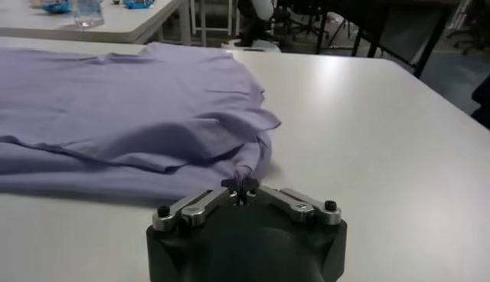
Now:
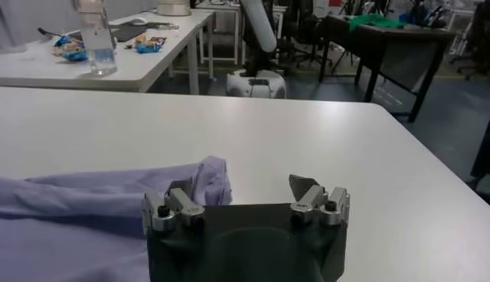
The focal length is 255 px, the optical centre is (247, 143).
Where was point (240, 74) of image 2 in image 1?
[235, 44]
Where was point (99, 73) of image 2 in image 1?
[84, 25]
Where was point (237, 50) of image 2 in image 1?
[231, 20]
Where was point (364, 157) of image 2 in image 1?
[380, 106]
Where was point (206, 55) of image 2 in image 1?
[198, 25]
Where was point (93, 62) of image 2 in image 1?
[76, 13]
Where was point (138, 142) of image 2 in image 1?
[132, 88]
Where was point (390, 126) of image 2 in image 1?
[403, 79]
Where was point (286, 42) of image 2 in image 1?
[282, 11]
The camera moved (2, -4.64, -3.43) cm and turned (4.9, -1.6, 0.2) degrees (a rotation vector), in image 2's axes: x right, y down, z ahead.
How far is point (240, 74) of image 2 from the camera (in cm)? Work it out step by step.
Same point in image 1: (235, 44)
Lens distortion: small
Without the rotation = (235, 44) rotated by (-4.9, 1.6, -0.2) degrees = (242, 68)
Shift in y = 68 − 74 = -6 px, too small to triangulate
Depth ≈ 242.6 cm
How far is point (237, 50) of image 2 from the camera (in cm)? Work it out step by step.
Same point in image 1: (231, 20)
Lens distortion: small
Without the rotation = (231, 20) rotated by (-4.9, 1.6, -0.2) degrees = (238, 46)
Shift in y = 46 − 50 = -4 px, too small to triangulate
Depth ≈ 382.1 cm
